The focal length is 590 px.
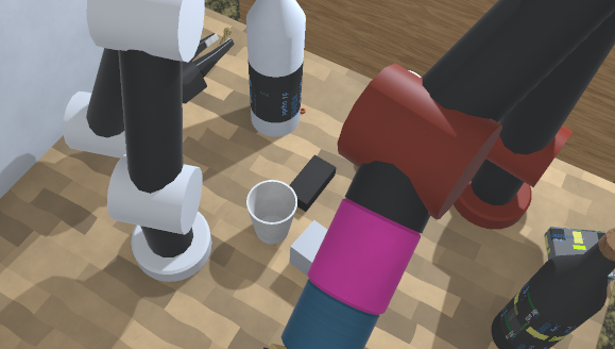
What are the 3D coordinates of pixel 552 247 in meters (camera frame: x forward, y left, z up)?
(0.915, -0.373, -0.111)

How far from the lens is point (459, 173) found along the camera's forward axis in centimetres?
44.9

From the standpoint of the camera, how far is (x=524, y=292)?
2.472 ft

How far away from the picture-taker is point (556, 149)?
2.608 feet

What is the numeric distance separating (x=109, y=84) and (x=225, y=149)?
322 mm

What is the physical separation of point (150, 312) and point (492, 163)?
1.787ft

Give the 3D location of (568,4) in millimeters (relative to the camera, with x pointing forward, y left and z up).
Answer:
(455, -199, 129)

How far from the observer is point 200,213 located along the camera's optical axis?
0.905m

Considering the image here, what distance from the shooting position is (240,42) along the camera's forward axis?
115.3 centimetres

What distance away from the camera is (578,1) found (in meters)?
0.454

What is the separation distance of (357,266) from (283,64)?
47.8 cm

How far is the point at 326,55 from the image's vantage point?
1416 mm

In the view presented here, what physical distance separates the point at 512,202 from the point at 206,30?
2.172ft

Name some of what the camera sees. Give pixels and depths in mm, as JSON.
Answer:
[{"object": "bottle", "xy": [275, 56], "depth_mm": 864}, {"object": "box", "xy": [312, 181], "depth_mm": 954}, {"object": "cup", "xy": [272, 209], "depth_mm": 929}]

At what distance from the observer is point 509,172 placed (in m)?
0.860
